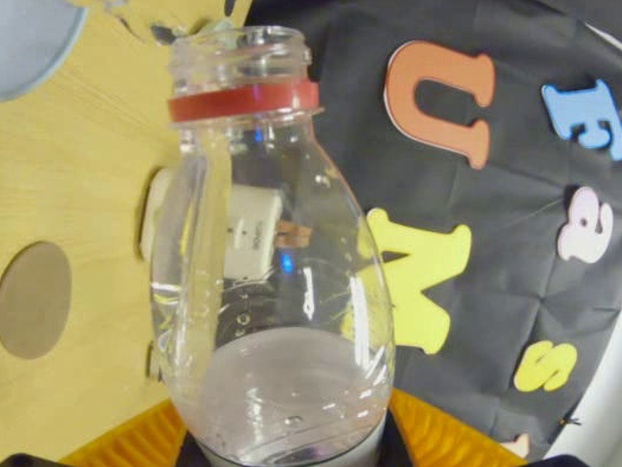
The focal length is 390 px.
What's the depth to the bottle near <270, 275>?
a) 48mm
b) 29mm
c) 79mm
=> c
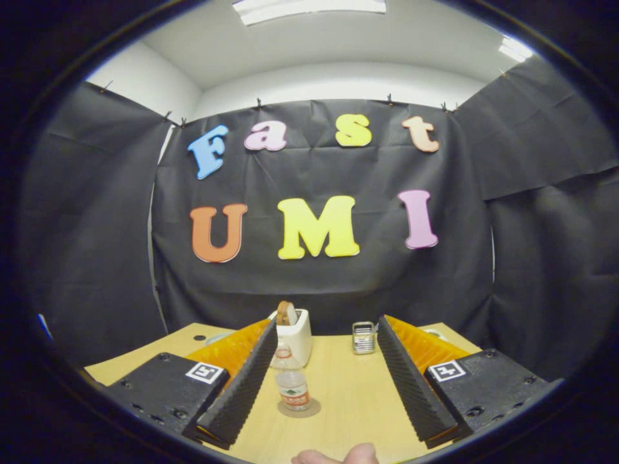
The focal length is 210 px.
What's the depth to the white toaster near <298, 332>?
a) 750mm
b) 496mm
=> b
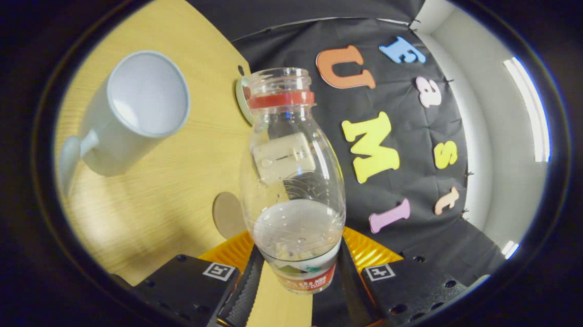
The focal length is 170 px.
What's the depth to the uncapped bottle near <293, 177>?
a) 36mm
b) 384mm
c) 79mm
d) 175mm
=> c
